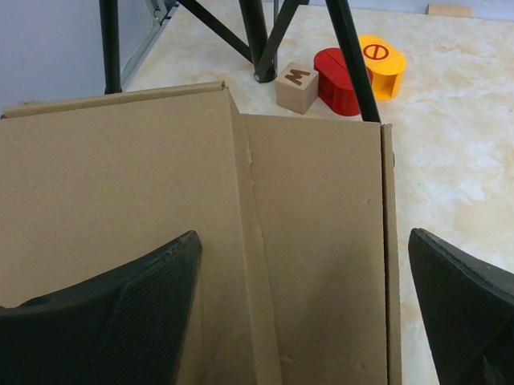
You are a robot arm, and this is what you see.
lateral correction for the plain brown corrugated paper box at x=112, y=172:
Left.
